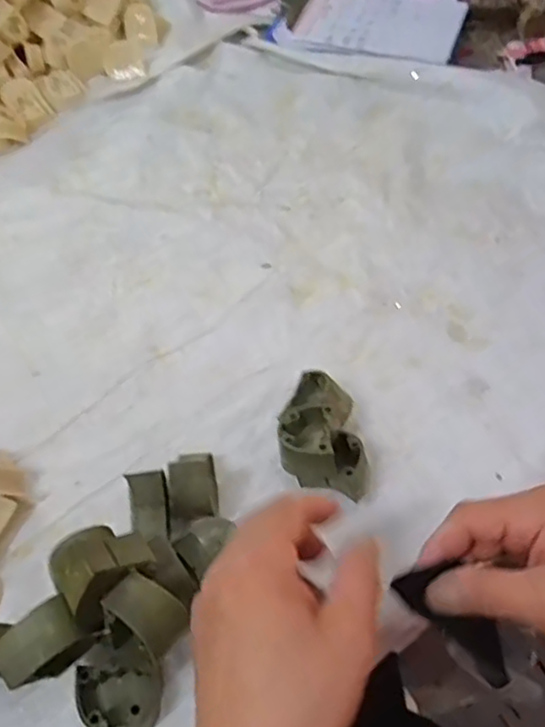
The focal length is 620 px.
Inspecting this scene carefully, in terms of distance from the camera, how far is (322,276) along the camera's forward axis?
1.795 feet

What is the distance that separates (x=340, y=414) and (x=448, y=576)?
0.160 meters

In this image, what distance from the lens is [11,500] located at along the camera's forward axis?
17.06 inches

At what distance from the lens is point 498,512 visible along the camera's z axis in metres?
0.302

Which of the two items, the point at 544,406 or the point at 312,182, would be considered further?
the point at 312,182

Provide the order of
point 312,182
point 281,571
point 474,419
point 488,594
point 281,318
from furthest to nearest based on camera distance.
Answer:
point 312,182 > point 281,318 > point 474,419 > point 488,594 > point 281,571

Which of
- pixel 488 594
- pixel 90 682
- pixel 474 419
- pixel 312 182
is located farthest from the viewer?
pixel 312 182

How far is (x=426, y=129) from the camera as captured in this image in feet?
2.128

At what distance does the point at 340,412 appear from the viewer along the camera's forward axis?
0.443 metres

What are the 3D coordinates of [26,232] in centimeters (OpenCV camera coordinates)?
(-22.7, -12.2, 57.6)

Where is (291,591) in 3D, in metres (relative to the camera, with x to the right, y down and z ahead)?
(0.008, 0.094, 0.257)

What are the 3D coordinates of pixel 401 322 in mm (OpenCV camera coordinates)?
(108, -34, 516)

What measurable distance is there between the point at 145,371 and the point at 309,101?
0.386 m

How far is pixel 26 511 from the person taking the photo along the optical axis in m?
0.441

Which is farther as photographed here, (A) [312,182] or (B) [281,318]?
(A) [312,182]

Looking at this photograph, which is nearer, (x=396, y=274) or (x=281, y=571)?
(x=281, y=571)

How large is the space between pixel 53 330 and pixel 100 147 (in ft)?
0.783

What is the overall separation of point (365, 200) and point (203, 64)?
29.8cm

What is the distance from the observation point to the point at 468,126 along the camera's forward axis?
652 mm

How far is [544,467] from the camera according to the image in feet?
1.426

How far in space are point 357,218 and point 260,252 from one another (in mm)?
98

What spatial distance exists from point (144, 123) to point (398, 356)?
390 millimetres

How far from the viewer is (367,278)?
54.2 cm
